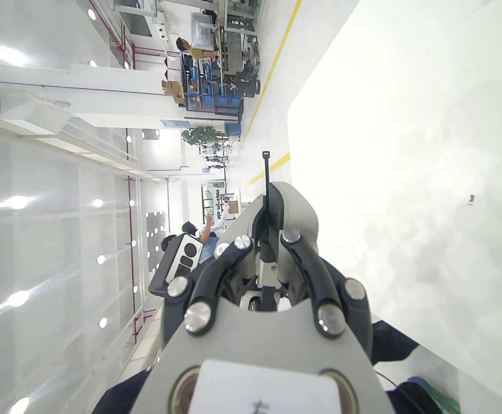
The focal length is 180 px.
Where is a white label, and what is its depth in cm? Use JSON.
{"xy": [227, 387], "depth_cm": 4.3}
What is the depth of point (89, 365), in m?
3.942
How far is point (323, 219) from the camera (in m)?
0.472
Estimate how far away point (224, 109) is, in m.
4.826
